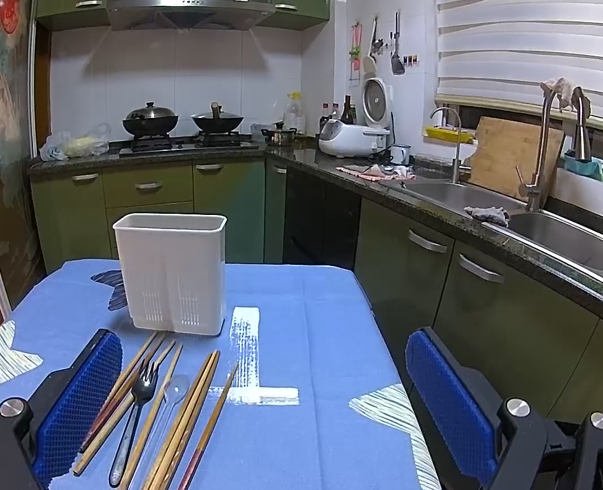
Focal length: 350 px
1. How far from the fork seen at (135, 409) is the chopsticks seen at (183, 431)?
Around 6.3cm
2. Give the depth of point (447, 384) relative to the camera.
Around 8.6cm
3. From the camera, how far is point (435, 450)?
Around 87.4cm
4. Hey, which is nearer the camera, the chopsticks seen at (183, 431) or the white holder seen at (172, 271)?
The chopsticks
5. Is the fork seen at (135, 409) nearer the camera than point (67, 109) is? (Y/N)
Y
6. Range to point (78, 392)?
Around 7.4cm
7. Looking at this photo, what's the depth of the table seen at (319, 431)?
Around 32.9cm
